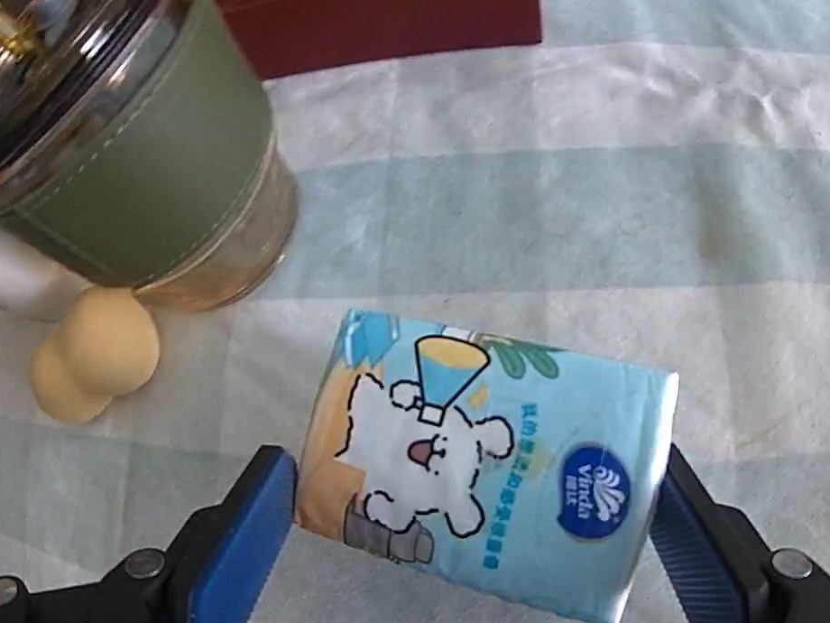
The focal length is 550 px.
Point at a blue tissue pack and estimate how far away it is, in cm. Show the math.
Pixel: (492, 469)
Edge pixels: (452, 583), (516, 338)
Size in pixels = √((516 - 452)² + (583 - 338)²) = 253 px
Real size ≈ 5.1 cm
Depth = focal length · real size / size in pixels = 550 · 5.1 / 253 = 11.1 cm
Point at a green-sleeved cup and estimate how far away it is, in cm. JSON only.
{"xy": [129, 153], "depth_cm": 10.3}
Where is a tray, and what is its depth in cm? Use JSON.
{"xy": [409, 8], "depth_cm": 18.6}
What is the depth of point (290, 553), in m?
0.15
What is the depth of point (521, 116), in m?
0.19
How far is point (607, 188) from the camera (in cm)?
17.4
